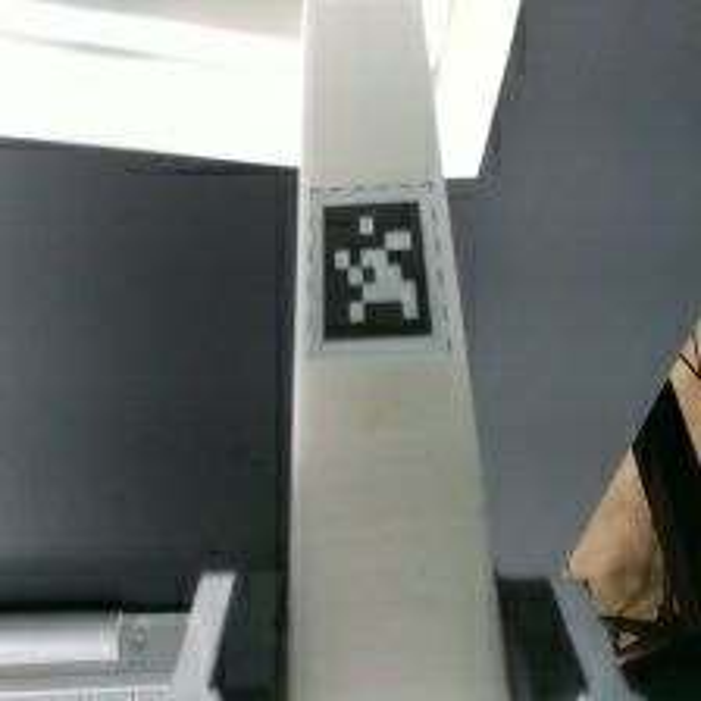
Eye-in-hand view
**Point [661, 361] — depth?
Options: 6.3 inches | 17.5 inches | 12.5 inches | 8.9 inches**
12.5 inches

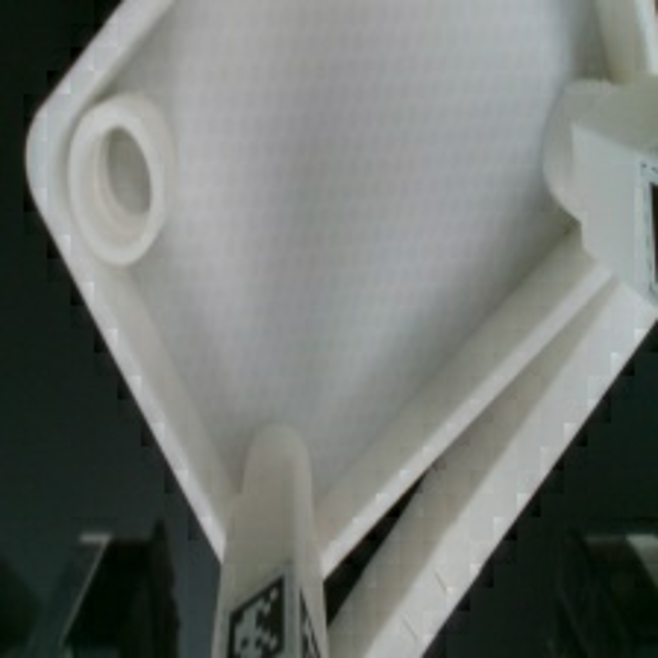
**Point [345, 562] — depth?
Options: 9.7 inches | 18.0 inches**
9.7 inches

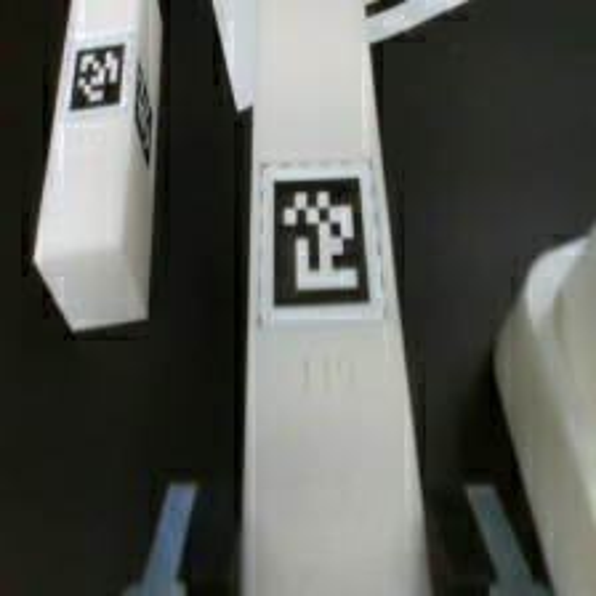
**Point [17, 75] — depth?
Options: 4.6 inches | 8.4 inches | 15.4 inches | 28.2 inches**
8.4 inches

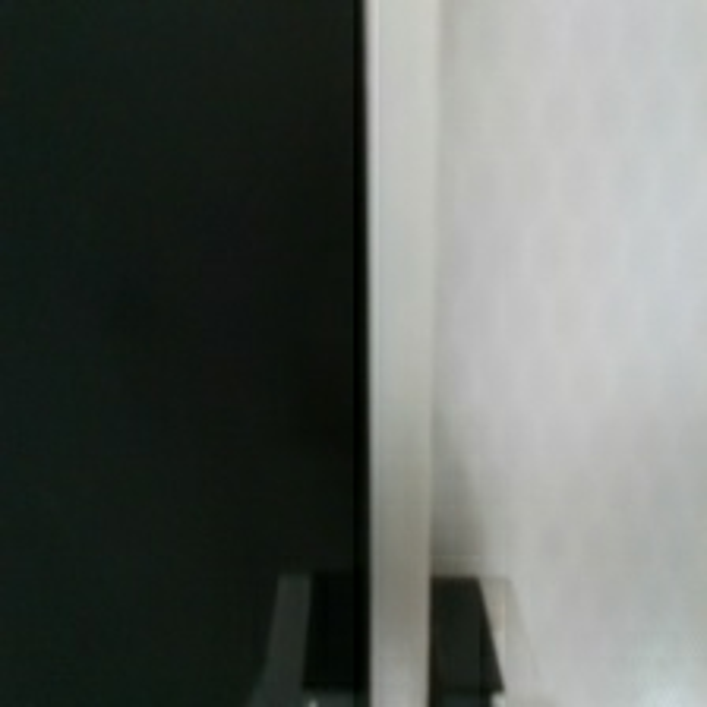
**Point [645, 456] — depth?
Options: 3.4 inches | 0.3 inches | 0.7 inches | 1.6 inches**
3.4 inches

